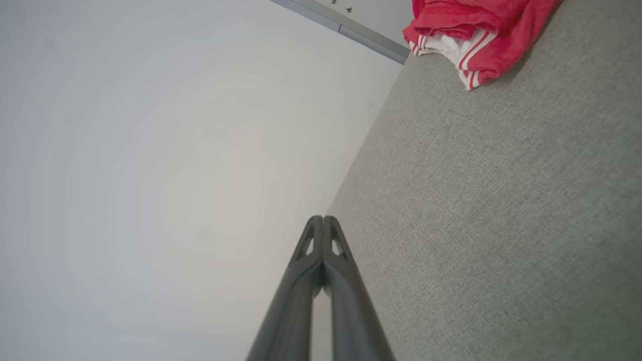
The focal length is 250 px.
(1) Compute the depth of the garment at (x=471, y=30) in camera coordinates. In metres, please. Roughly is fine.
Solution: Maybe 0.20 m.
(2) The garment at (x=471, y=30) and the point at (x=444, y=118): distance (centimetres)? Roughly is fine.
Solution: Roughly 7 cm in a straight line.
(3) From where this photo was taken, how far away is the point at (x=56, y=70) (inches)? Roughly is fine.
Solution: 17 in.
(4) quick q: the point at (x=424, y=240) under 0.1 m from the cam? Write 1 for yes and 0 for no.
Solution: 0
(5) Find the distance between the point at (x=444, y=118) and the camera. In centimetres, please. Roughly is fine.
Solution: Somewhere near 23 cm.
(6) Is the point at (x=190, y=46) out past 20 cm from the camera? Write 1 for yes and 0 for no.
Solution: 1
